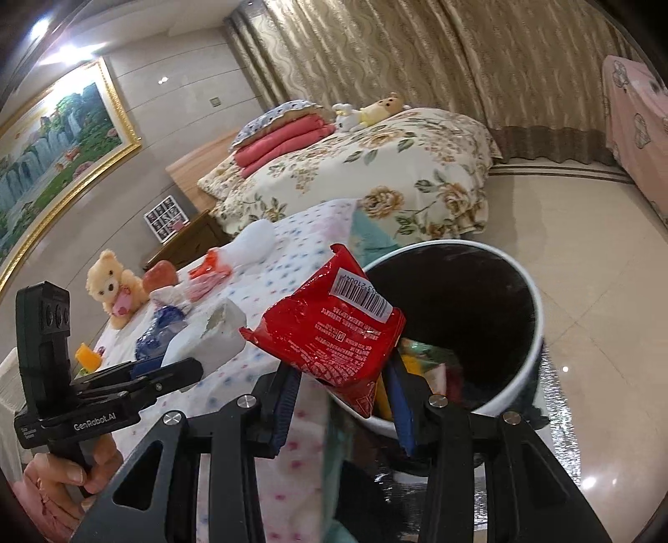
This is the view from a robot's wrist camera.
measured depth of the surface at (406, 468): 17.9 centimeters
measured depth of the red snack wrapper at (330, 330): 10.2 centimeters
measured depth of the surface at (431, 310): 30.3 centimeters
measured depth of the surface at (186, 95): 140.3 centimeters
measured depth of the surface at (378, 153): 77.4 centimeters
